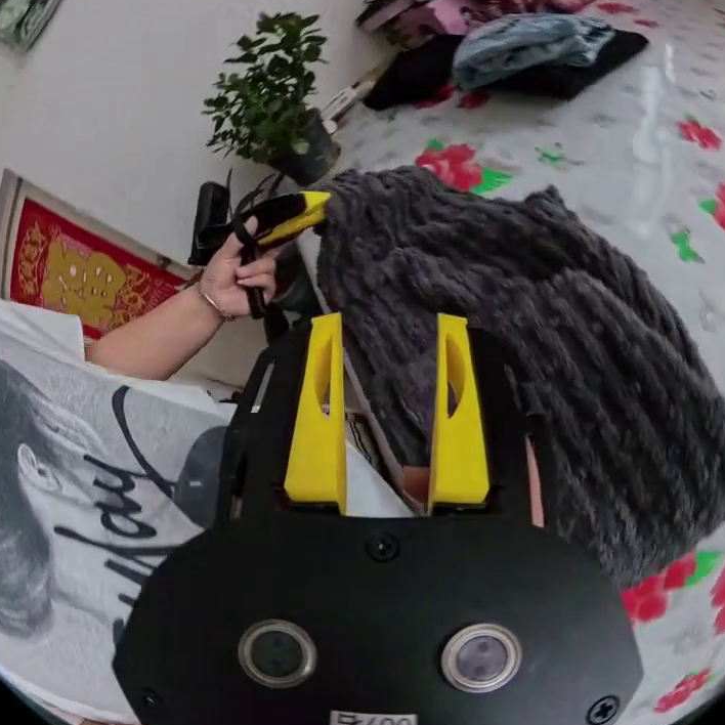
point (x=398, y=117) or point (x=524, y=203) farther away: Point (x=398, y=117).
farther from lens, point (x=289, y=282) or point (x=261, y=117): Point (x=289, y=282).
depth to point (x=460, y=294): 30 cm.
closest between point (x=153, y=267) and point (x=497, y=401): Point (x=497, y=401).
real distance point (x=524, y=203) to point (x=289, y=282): 104 cm.
